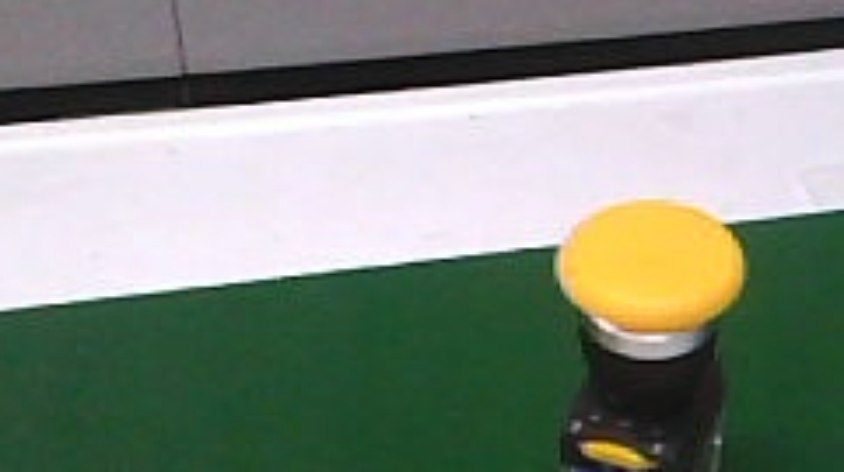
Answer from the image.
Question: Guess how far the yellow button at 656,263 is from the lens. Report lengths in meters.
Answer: Roughly 0.34 m from the viewpoint.

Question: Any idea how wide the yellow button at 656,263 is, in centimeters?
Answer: That'd be about 4 cm.

